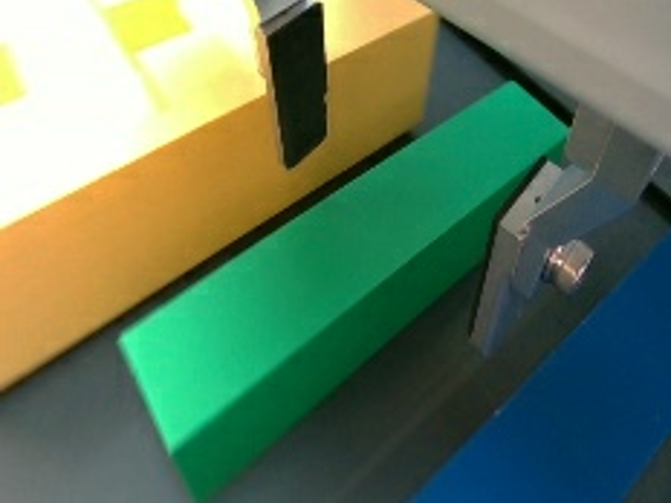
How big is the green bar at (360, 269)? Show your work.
Physical size ≈ 19.5 cm
Opposite edges: (157, 423), (557, 122)
Size in the image = √((557 - 157)² + (423 - 122)²) = 501 px
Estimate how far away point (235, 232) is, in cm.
20.2
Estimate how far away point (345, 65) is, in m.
0.195
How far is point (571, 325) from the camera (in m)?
0.205
